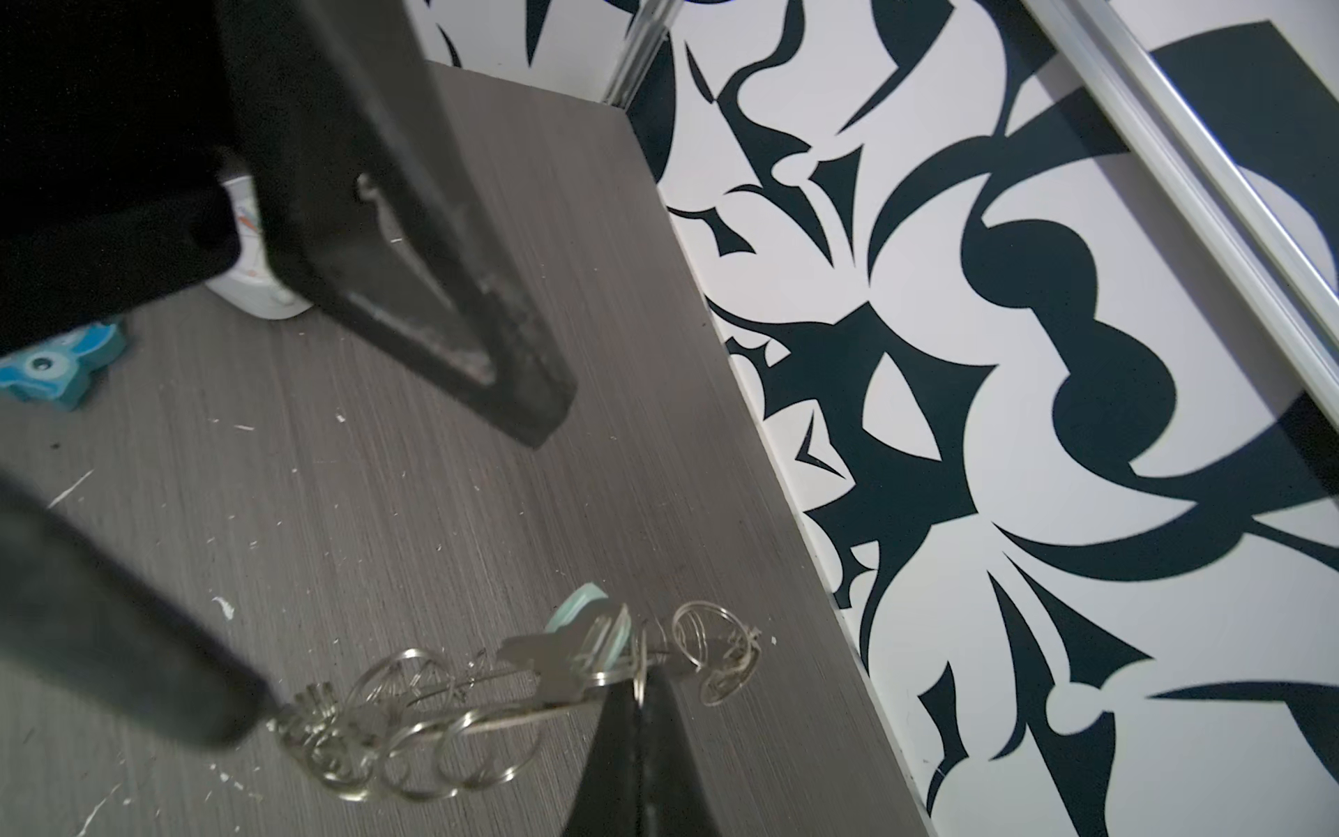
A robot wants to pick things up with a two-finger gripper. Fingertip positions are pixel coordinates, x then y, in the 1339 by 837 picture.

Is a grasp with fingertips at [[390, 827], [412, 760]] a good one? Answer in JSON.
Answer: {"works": true}

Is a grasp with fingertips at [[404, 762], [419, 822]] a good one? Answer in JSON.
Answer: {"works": true}

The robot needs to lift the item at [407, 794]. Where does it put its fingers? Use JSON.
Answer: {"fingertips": [[429, 822], [440, 767]]}

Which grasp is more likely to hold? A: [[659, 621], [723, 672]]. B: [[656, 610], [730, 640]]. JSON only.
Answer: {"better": "B", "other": "slips"}

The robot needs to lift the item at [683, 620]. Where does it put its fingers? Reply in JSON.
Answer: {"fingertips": [[671, 595], [733, 644]]}

